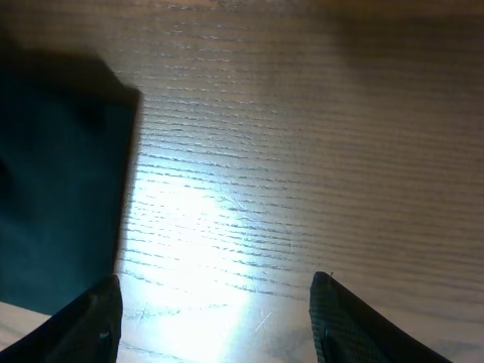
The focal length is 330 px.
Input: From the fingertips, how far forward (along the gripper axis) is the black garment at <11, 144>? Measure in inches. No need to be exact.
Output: 4 in
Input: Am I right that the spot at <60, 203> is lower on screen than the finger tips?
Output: No
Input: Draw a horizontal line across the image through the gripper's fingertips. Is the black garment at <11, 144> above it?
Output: Yes
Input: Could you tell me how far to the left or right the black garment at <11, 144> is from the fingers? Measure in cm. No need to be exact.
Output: Left by 12 cm
